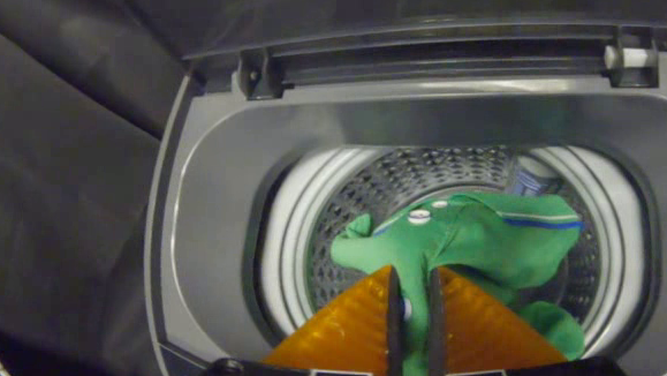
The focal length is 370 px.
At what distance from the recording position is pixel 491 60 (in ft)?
0.55

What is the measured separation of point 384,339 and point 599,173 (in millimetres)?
170

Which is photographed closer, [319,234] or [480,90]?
[480,90]

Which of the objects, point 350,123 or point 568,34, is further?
point 350,123

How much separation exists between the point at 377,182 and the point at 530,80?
0.401 ft

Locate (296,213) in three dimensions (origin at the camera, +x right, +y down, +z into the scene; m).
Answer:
(-0.026, 0.021, 0.254)

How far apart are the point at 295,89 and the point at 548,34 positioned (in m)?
0.15

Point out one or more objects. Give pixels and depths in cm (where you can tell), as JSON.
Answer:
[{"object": "green garment", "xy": [479, 238]}, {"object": "perforated metal drum wall", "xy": [410, 171], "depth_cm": 23.6}, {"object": "booth wall", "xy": [20, 144]}, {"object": "top-loading washing machine", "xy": [214, 166], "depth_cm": 23.1}]

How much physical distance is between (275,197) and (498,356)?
0.20 metres

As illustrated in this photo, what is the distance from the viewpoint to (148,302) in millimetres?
216

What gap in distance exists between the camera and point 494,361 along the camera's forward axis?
0.08 meters

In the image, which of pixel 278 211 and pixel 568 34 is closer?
pixel 568 34

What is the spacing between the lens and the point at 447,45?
17.3cm

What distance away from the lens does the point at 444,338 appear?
0.325 ft

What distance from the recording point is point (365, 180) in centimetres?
24.3

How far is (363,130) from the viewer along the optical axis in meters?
0.22

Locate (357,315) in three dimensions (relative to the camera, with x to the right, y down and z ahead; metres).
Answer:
(0.006, 0.049, 0.117)

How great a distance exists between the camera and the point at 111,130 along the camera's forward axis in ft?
2.64
